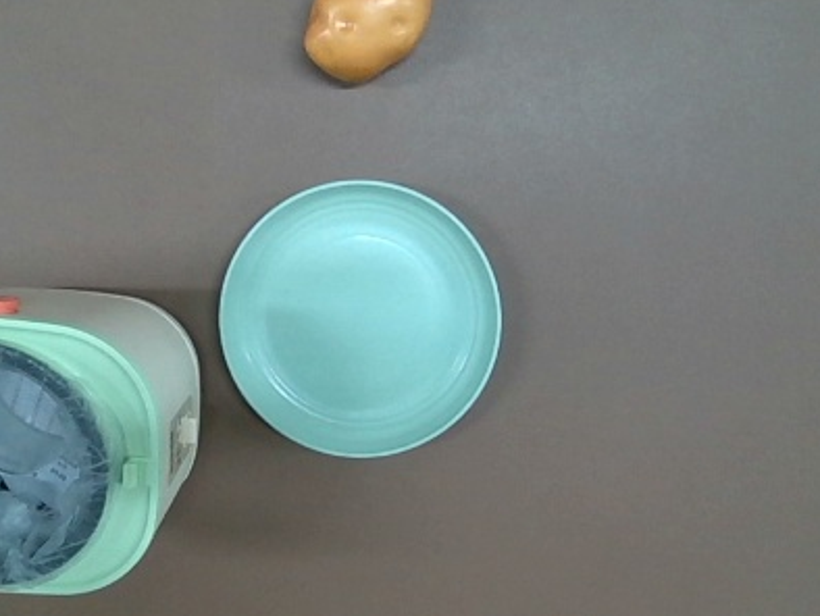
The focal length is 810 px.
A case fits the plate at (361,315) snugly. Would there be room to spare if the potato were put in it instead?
Yes
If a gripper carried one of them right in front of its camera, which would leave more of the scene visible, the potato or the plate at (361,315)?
The potato
